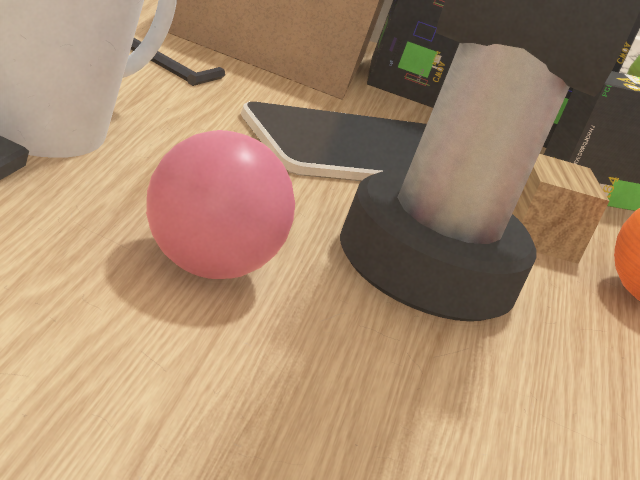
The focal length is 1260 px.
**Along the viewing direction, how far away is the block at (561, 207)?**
709 mm

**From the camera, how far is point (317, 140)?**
737 mm

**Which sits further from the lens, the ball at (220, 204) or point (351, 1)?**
point (351, 1)

